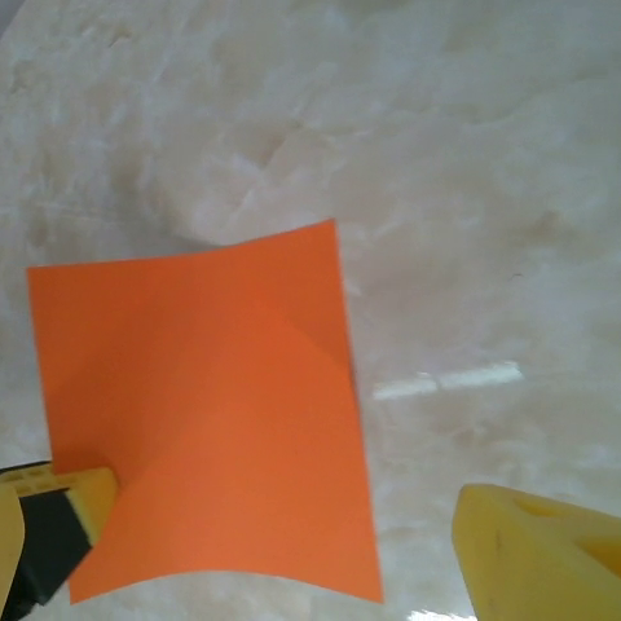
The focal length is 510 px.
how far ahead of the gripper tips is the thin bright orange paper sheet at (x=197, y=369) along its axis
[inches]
7.3

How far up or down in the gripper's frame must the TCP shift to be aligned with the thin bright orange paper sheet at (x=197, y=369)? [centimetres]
8.4 down

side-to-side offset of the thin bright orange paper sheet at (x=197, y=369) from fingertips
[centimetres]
2.2 left

